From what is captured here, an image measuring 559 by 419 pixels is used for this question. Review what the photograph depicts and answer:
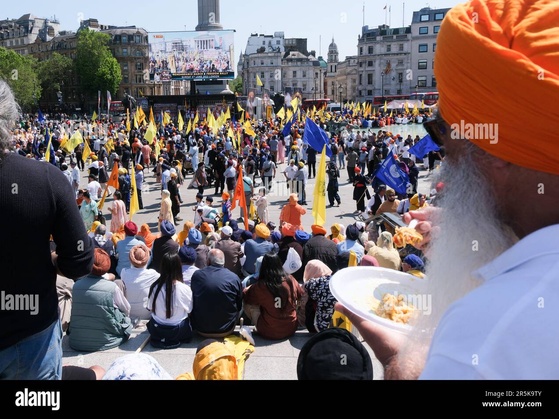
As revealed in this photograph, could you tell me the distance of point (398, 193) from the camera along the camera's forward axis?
42.8 feet

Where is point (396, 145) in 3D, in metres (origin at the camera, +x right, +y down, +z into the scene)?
(5.32, -2.89, 21.31)

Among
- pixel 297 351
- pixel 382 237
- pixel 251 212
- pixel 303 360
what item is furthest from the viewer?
pixel 251 212

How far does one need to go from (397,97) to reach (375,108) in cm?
422

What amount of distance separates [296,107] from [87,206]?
25771 millimetres

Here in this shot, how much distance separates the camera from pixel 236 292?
558cm

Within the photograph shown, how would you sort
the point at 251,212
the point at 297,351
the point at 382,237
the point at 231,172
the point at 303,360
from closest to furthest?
the point at 303,360, the point at 297,351, the point at 382,237, the point at 251,212, the point at 231,172

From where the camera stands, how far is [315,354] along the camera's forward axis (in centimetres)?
204

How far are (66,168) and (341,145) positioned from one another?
1469 centimetres

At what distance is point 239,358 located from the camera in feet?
13.4

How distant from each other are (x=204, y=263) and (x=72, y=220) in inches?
221

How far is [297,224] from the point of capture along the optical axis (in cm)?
1131

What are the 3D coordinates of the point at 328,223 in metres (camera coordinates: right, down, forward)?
(1.43, 0.41, 13.86)

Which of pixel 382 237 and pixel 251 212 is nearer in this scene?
pixel 382 237

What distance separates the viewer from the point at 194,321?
5505 millimetres

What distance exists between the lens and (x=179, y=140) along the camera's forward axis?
89.8 feet

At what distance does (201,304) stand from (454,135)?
470cm

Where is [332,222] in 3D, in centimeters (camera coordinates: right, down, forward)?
(156, 40, 1398)

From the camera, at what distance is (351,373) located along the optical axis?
6.62 feet

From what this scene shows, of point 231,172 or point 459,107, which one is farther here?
point 231,172

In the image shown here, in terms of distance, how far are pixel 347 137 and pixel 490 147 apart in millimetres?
27240

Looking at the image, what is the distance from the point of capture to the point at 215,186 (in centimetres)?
1785

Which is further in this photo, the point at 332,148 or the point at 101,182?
the point at 332,148
